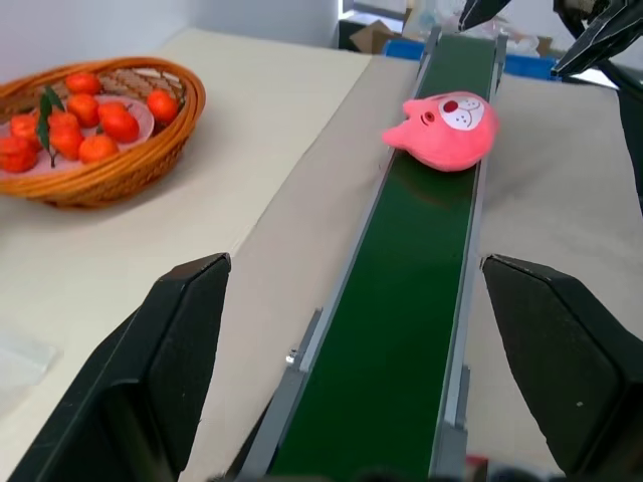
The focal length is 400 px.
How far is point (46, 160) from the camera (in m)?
0.425
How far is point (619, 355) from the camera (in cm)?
6.1
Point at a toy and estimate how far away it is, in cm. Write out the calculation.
Pixel: (448, 130)
Opposite edges: (404, 104), (489, 150)
Size in the image = sqrt((489 - 404)^2 + (150 - 104)^2) = 97 px
True size ≈ 9.2 cm
Depth = focal length * true size / size in the image = 400 * 9.2 / 97 = 37.9 cm
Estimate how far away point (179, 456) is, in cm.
6.9
